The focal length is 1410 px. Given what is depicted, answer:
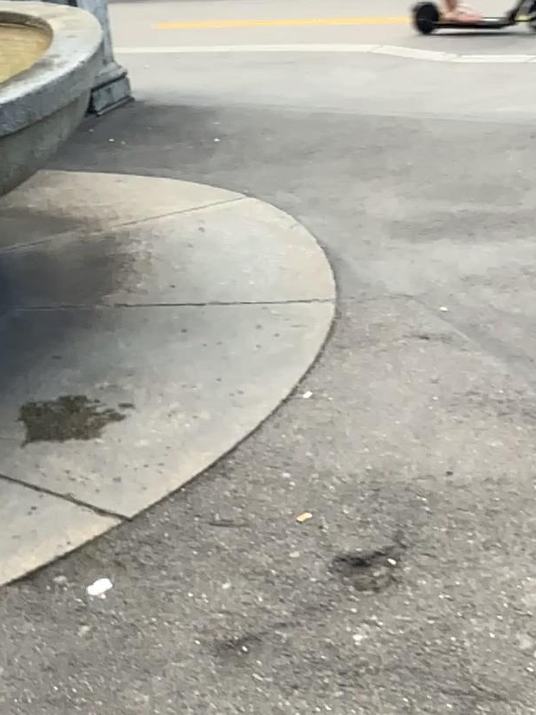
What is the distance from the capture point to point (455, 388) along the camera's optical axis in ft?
12.6

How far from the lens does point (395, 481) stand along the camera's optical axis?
335 centimetres

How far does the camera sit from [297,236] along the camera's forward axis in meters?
5.03

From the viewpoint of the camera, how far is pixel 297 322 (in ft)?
14.3

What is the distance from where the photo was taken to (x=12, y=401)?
153 inches

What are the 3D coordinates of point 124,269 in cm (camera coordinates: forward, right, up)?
(484, -48, 29)

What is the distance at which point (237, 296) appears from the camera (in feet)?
15.0

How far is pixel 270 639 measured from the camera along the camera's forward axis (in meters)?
2.73

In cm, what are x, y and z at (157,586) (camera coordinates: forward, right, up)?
(295, -23, -48)

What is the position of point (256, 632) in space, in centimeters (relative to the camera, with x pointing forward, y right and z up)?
(276, -2, -54)

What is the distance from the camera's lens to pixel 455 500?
127 inches

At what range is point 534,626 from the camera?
2715mm
